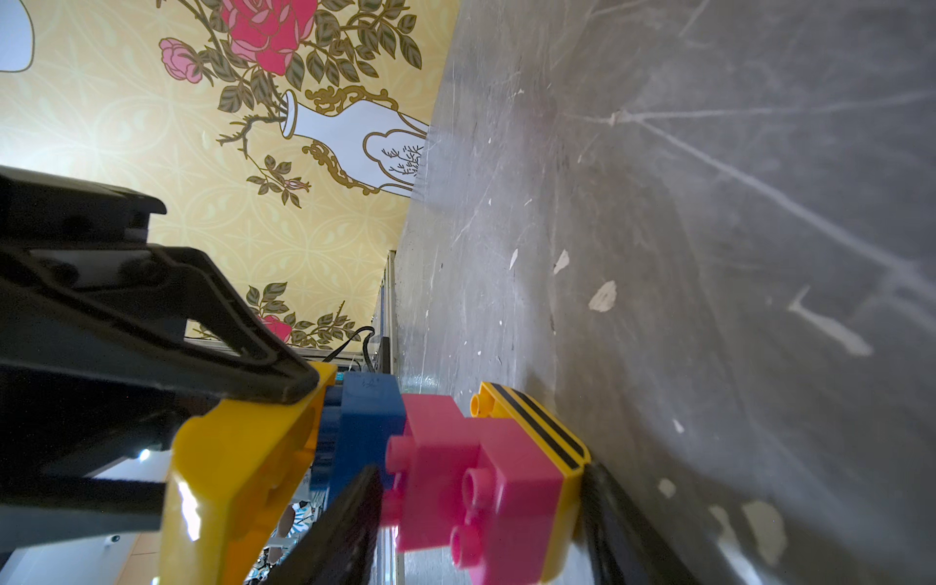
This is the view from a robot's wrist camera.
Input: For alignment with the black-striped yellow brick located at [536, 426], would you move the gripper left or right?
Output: Right.
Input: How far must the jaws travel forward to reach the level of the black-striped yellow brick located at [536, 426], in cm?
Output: 2.1 centimetres.
